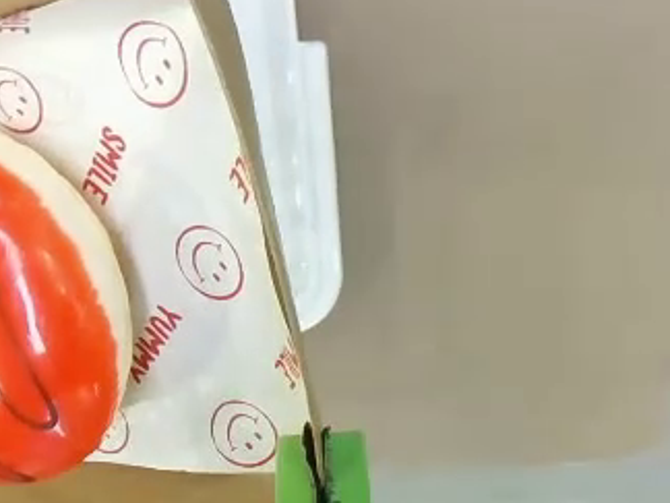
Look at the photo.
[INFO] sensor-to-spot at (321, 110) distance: 15.9 in.
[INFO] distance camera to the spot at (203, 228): 6.3 in.
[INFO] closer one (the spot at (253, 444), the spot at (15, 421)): The spot at (15, 421).
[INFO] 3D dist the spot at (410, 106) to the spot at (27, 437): 12.8 in.
